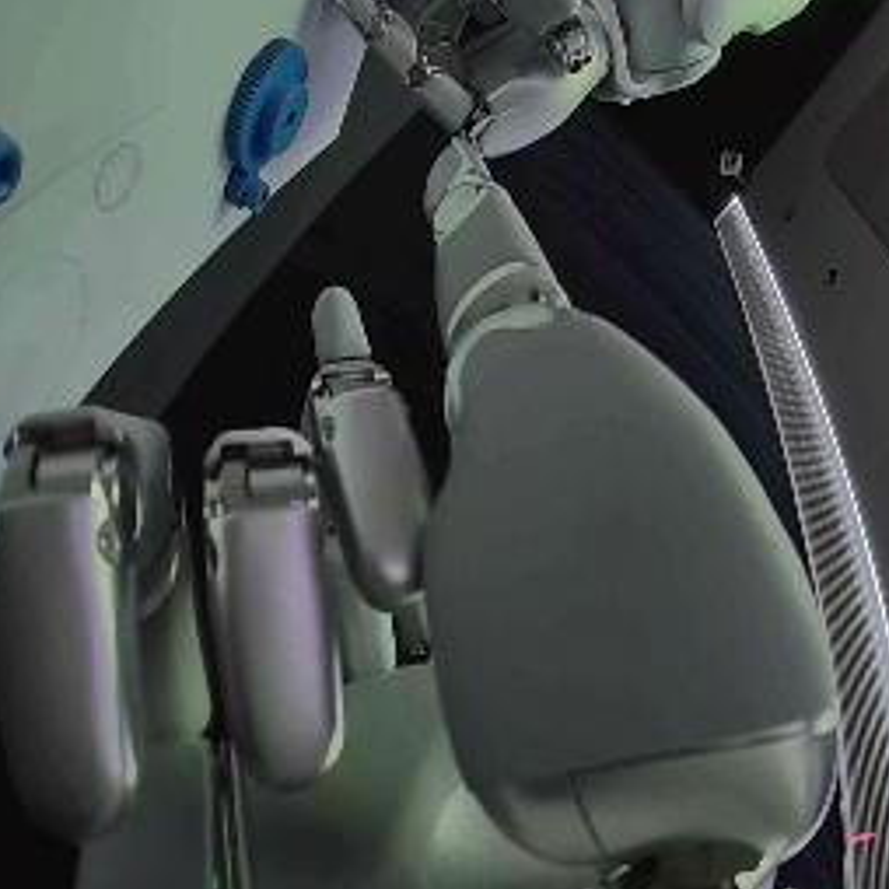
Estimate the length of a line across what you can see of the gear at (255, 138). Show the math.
Physical span ≈ 7.8 cm
Edges: (230, 202), (294, 43)
Span in the image = √((294 − 230)² + (202 − 43)²) = 171 px
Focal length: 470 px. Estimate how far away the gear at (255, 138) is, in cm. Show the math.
Depth = focal length × physical span ÷ span in the image = 470 × 7.8 ÷ 171 = 21.4 cm
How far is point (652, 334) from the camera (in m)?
1.346
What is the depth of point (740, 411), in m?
1.490
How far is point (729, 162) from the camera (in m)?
2.329
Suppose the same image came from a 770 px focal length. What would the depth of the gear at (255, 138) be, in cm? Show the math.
Depth = focal length × physical span ÷ span in the image = 770 × 7.8 ÷ 171 = 35.1 cm
